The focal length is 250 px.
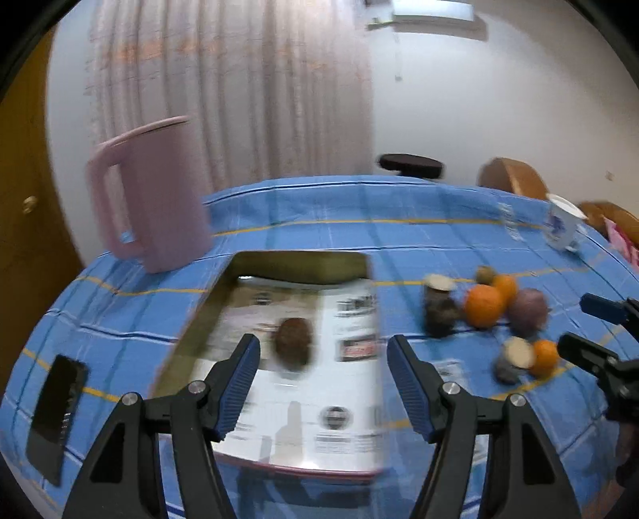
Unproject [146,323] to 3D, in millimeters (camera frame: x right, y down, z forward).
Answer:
(-197, 55, 221)

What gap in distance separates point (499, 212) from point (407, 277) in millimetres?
308

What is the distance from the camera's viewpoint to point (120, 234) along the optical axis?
231mm

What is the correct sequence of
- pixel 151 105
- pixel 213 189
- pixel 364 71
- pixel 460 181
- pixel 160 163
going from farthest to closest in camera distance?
1. pixel 460 181
2. pixel 364 71
3. pixel 213 189
4. pixel 151 105
5. pixel 160 163

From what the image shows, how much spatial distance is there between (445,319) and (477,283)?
0.113m

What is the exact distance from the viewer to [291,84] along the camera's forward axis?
3.673 ft

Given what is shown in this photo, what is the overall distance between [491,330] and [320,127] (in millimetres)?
1772

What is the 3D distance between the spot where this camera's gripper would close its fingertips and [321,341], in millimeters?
84

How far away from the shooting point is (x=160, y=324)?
22.3 cm

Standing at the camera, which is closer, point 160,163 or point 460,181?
point 160,163

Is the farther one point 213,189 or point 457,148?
point 457,148

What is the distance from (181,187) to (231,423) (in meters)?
0.315

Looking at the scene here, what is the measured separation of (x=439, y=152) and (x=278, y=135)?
177.8cm

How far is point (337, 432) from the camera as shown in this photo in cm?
14.3

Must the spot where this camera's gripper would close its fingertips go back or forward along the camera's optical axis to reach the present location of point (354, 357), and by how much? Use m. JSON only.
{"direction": "forward", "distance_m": 0.065}

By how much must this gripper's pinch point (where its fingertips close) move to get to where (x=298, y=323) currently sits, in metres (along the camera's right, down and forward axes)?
(-0.018, 0.004, 0.062)

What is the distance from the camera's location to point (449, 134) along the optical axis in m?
1.954

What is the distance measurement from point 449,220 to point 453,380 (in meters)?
0.320

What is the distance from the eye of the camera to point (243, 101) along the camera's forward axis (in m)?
0.941

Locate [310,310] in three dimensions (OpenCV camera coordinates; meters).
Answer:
(-0.011, 0.035, 0.243)

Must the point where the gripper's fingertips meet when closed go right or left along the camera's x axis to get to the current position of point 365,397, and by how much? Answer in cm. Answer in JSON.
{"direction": "right", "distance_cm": 3.2}

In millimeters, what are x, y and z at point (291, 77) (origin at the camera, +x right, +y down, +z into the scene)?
(-180, -1165, 1093)

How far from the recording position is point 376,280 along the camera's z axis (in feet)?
0.912

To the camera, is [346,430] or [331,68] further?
[331,68]

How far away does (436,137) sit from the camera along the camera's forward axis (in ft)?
6.700

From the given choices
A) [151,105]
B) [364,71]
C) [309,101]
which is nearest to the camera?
[151,105]

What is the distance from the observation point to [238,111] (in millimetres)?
958
